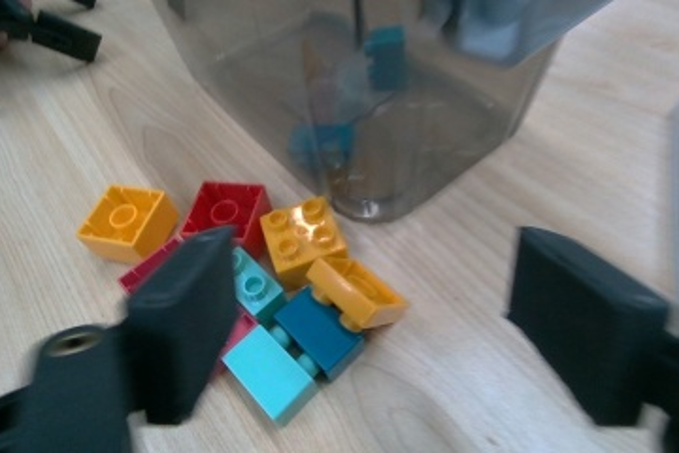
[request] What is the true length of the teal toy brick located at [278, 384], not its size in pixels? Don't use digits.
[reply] Thirty-two millimetres
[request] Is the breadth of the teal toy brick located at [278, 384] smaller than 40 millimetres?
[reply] Yes
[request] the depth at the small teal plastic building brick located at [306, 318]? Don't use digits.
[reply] One hundred fifty-eight millimetres
